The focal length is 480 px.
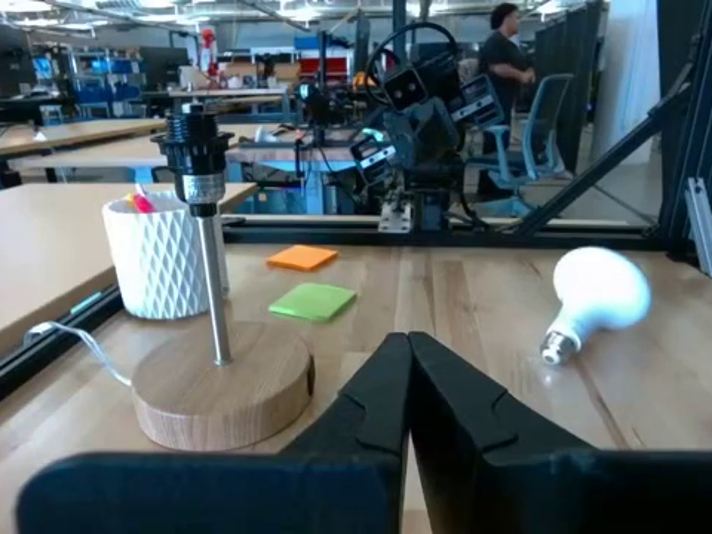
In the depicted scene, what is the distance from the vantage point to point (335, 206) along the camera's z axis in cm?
233.6

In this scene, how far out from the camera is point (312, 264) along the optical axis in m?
0.67

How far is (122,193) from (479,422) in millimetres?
1383

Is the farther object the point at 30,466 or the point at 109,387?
the point at 109,387

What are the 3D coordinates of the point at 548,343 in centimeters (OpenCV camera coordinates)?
(17.7, 7.0, 43.7)

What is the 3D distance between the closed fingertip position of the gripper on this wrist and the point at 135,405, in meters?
0.31

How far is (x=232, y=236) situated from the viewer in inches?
30.93

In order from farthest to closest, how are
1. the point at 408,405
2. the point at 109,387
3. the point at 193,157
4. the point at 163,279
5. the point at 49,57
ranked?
the point at 49,57, the point at 163,279, the point at 109,387, the point at 193,157, the point at 408,405

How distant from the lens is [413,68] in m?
0.56

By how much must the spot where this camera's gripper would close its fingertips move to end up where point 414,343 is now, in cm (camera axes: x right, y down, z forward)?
(-0.1, -0.4, -1.1)

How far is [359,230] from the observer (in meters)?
0.77

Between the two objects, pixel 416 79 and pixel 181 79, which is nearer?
pixel 416 79

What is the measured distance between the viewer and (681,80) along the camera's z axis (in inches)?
25.14

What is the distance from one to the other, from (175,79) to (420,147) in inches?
172.90

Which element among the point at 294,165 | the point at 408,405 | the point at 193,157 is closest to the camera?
the point at 408,405

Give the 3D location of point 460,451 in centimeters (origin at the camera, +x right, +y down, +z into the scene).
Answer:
(1.5, 2.6, 6.6)

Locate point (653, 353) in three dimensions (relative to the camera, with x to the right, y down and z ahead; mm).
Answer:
(278, 81, 438)

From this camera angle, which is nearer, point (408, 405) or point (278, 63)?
point (408, 405)

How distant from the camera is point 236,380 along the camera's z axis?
1.195 feet

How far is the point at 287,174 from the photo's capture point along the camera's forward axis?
2.35 metres

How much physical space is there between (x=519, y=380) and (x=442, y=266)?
276mm

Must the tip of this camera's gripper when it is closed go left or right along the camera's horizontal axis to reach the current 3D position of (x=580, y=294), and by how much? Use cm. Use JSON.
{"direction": "right", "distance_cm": 20.2}

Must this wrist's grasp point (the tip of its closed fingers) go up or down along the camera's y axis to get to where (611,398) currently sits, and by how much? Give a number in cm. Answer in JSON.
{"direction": "down", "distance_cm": 8.6}

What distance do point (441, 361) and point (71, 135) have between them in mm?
2836

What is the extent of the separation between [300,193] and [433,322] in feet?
6.29

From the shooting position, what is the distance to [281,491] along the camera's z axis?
0.04m

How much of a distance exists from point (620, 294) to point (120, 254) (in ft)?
1.63
